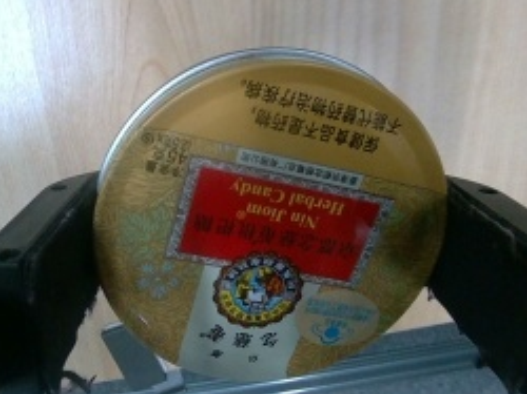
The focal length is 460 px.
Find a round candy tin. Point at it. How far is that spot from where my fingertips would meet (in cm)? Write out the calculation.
Where the fingertips would meet: pixel (254, 207), depth ≈ 11.2 cm
Round candy tin: pixel (270, 209), depth ≈ 7.7 cm
Ahead = object depth - fingertip depth = 7.7 - 11.2 = -3.5 cm
Right of the fingertips ≈ 0.0 cm
Down from the fingertips ≈ -0.2 cm
Total distance = √(ahead² + right² + down²) = √((-3.5)² + 0.0² + (-0.2)²) = 3.5 cm
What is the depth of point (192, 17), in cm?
19.0
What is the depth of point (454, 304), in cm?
8.5
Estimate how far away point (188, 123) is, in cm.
7.2
